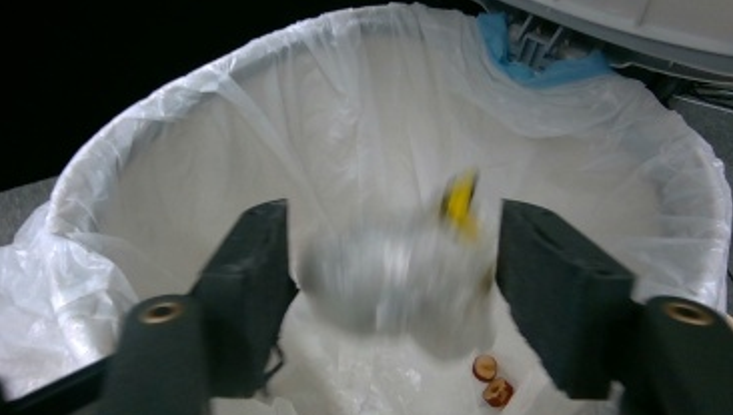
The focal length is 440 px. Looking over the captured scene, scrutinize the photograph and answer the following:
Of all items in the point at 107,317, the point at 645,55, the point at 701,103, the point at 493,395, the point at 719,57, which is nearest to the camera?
the point at 107,317

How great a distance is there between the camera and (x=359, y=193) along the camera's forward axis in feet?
0.946

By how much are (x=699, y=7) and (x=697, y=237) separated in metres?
0.070

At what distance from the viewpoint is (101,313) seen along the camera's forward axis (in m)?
0.107

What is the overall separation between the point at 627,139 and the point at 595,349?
0.127 m

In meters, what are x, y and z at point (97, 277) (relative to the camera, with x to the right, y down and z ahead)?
(-0.071, 0.018, 0.112)

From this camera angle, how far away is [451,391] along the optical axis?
29.9cm

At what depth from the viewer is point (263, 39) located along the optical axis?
191 millimetres

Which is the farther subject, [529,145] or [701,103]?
[701,103]

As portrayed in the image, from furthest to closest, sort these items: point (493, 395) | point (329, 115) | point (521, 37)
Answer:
point (493, 395), point (329, 115), point (521, 37)

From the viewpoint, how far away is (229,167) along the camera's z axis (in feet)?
0.676

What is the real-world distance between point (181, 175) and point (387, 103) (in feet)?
0.374

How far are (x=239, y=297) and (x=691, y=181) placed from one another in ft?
0.505

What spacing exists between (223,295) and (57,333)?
0.072 m

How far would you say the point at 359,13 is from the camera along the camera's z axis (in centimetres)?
20.9

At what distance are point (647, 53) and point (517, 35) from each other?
0.174 feet

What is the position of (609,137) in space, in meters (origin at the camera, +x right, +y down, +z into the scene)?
(0.096, -0.028, 0.172)

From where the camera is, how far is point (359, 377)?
0.301 meters

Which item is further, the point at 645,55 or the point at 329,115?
the point at 329,115

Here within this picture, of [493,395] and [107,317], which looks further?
[493,395]

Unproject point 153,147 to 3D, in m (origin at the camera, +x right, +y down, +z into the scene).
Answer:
(-0.081, -0.023, 0.163)

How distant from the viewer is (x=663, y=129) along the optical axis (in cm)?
16.1

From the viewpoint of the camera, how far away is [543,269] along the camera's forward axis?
0.078m
